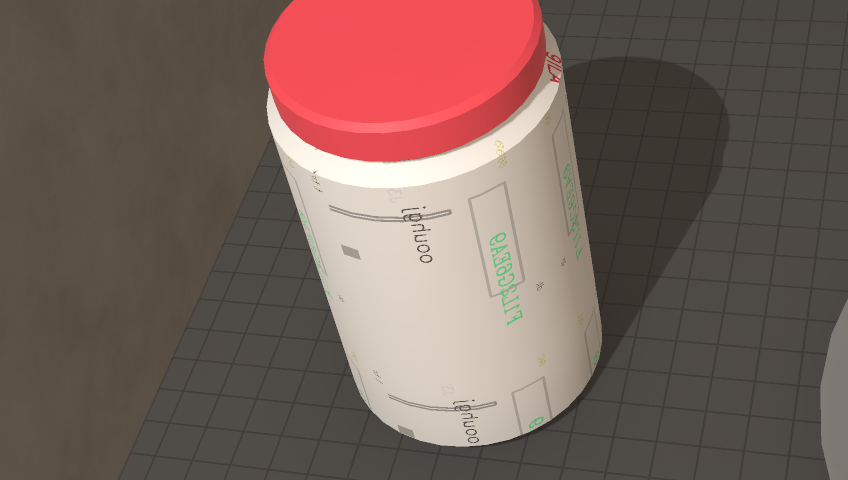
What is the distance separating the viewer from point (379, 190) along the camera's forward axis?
461mm

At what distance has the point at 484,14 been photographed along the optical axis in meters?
0.473

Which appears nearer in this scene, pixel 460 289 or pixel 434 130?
pixel 434 130

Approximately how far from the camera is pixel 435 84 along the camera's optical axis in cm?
45.6

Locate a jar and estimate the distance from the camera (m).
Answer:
(440, 207), 0.465 m

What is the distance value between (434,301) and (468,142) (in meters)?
0.060

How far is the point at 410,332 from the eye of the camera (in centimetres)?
50.7

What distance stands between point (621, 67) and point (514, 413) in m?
0.193

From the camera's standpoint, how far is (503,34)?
0.465 meters

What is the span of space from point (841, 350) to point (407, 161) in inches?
6.62

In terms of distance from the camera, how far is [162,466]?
1.881 feet

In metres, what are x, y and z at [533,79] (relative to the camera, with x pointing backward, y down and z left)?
(-0.465, -0.046, -0.031)

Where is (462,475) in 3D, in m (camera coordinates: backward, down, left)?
(-0.548, 0.079, -0.013)

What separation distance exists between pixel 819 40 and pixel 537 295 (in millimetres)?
223

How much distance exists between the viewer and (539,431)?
55.5cm

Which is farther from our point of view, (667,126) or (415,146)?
(667,126)

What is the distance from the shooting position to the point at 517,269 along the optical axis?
0.494m

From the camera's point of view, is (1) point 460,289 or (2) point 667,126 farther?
(2) point 667,126
